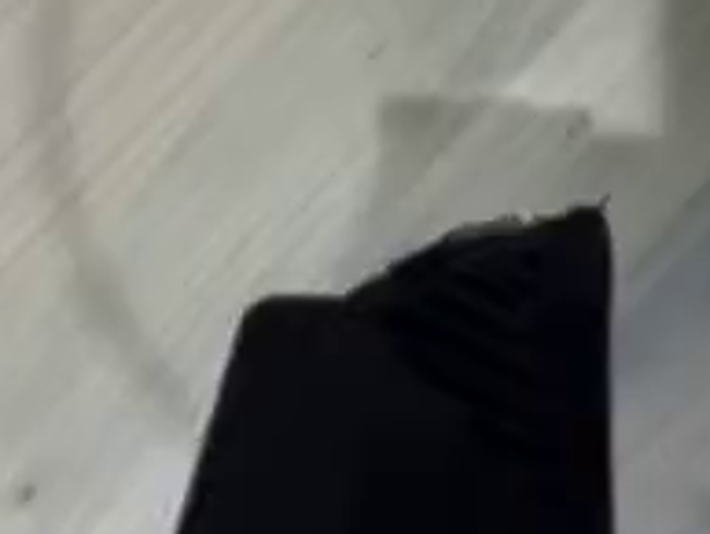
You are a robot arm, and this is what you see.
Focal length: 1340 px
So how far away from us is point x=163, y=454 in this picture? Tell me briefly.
About 31.3 cm.
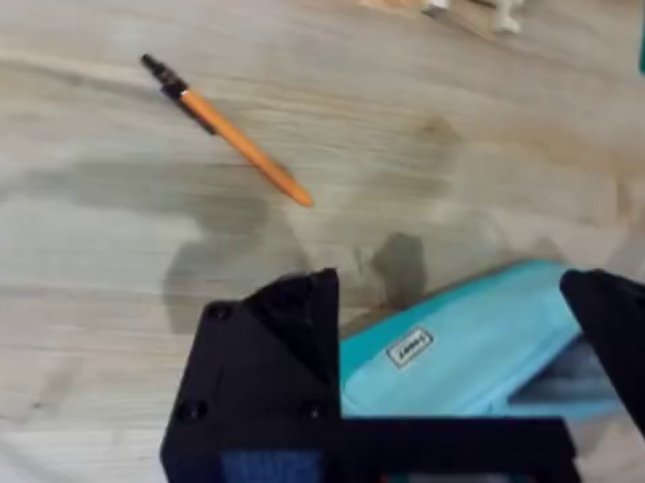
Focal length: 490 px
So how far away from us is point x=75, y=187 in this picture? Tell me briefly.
About 31.6 cm.
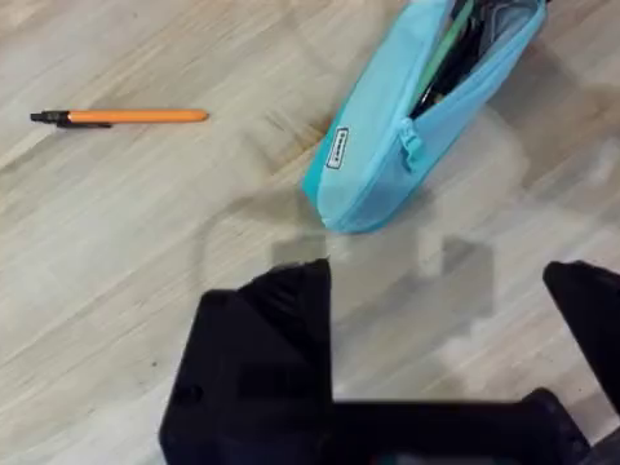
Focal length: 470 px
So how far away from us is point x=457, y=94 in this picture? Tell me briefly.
About 30.9 cm.
